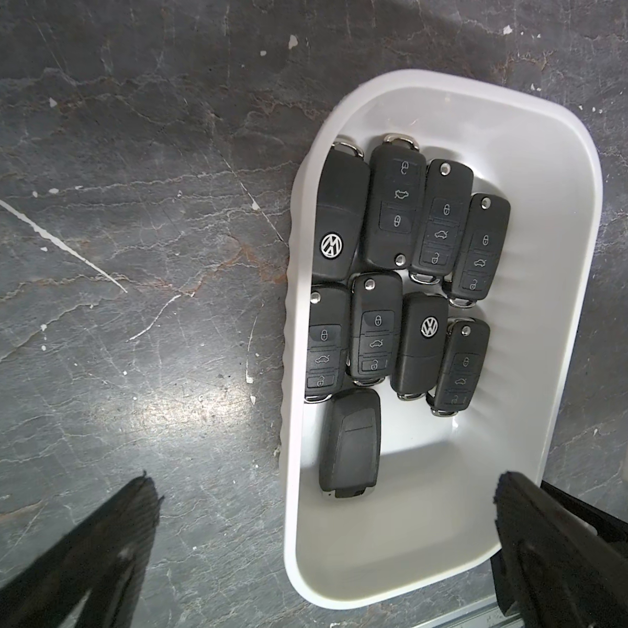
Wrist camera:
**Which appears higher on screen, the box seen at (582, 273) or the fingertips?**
In the picture, the box seen at (582, 273) appears higher than the fingertips.

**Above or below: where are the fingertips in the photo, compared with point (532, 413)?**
The fingertips appear below point (532, 413) in the photo.

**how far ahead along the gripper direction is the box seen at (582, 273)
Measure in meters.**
Close to 0.113 meters.

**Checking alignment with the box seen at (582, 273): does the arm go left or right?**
Right!

